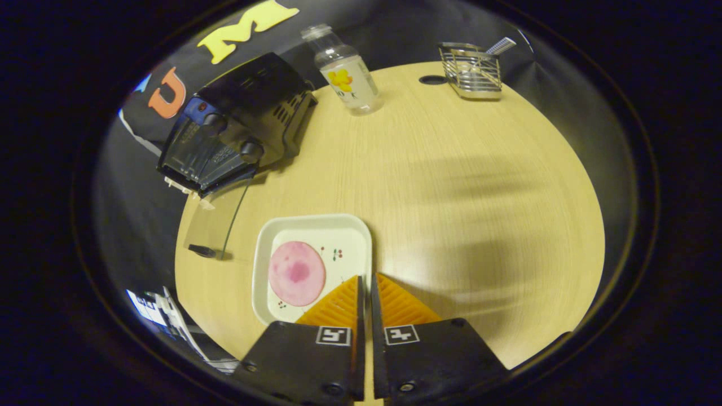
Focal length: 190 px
<question>Please tell me the depth of point (432,306) as seen from the camera.</question>
<answer>11.2 centimetres.</answer>
<question>Please tell me the depth of the white square plate at (313,224) as seen from the camera.</question>
<answer>17.7 centimetres.</answer>
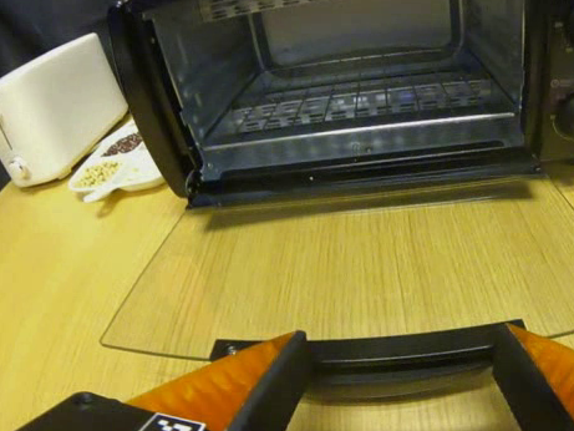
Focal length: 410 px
<question>Please tell me the depth of point (193,302) as seen from the camera.</question>
<answer>24.9 centimetres.</answer>
<question>Please tell me the depth of point (309,410) as seen from the camera.</question>
<answer>16.9 centimetres.</answer>
